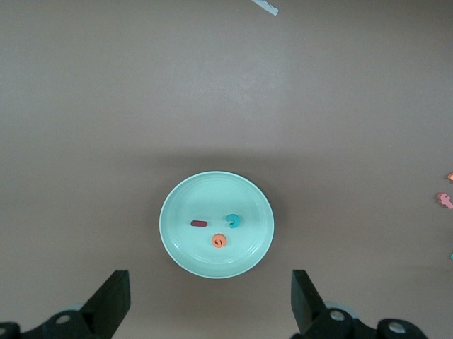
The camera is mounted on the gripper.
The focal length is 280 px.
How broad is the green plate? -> about 0.196 metres
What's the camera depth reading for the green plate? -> about 0.483 metres
